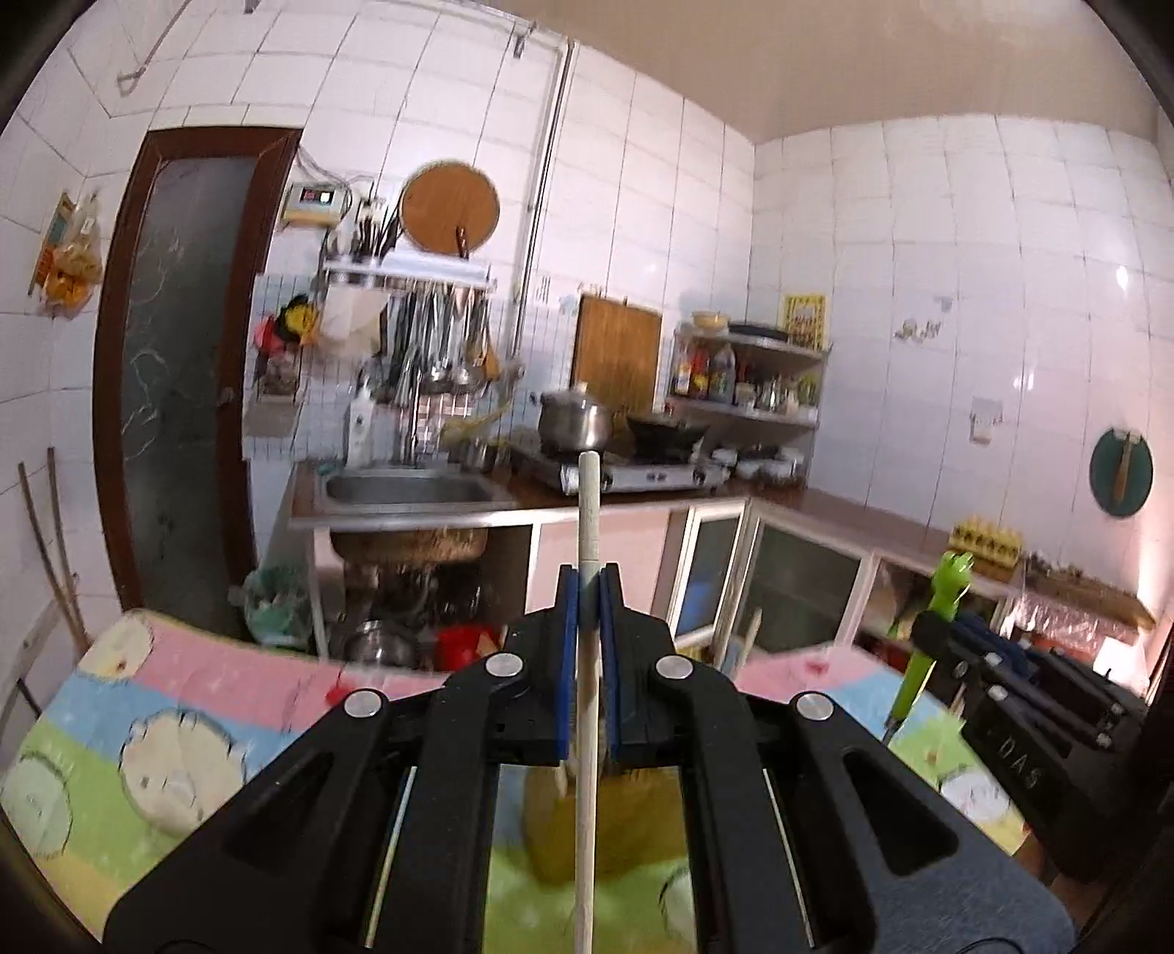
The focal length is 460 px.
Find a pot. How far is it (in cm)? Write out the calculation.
Location: (572, 422)
Opposite edges: (539, 420), (612, 415)
Size in pixels = √((612 - 539)² + (420 - 415)²) = 73 px
Real size ≈ 22.8 cm
Distance from the camera = focal length × real size / size in pixels = 460 × 22.8 / 73 = 143.7 cm
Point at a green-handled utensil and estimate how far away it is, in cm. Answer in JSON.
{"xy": [952, 577], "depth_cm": 14.2}
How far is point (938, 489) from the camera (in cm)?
148.8
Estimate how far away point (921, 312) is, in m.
1.501
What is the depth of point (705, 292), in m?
2.115
